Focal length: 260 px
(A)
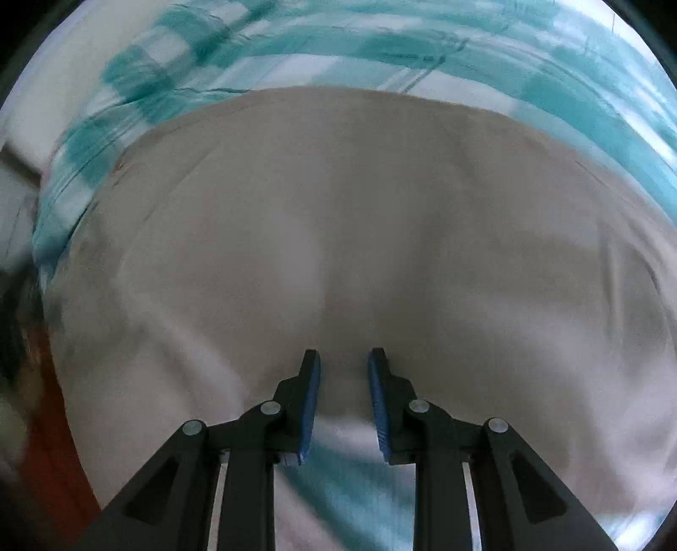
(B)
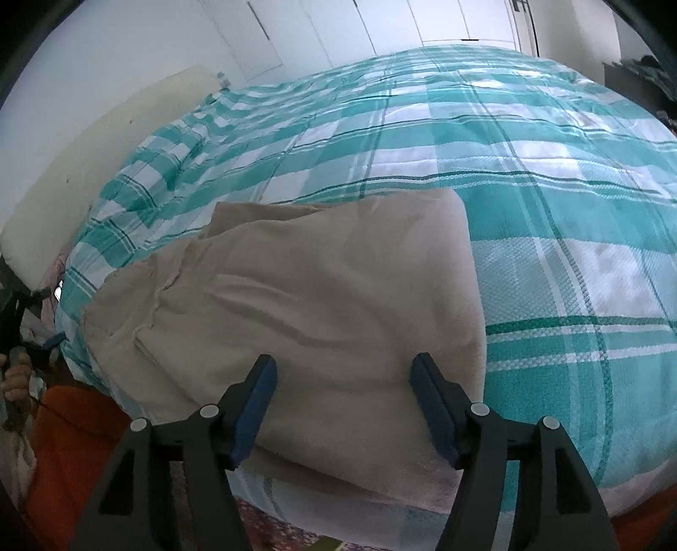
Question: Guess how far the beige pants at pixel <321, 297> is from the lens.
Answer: ~0.155 m

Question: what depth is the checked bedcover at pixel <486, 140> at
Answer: ~0.246 m

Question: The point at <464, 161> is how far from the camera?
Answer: ~0.235 m

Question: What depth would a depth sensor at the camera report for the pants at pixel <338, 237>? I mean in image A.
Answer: ~0.120 m

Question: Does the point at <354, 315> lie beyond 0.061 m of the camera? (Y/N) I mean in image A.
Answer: Y

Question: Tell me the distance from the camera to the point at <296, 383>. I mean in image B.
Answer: ~0.128 m

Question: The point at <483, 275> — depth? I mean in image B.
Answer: ~0.150 m

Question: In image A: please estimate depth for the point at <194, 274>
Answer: ~0.134 m

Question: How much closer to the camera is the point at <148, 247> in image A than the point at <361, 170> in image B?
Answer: 0.135 m

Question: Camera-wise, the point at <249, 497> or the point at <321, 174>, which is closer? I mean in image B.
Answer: The point at <249, 497>

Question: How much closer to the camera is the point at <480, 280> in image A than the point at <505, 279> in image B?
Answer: 0.044 m

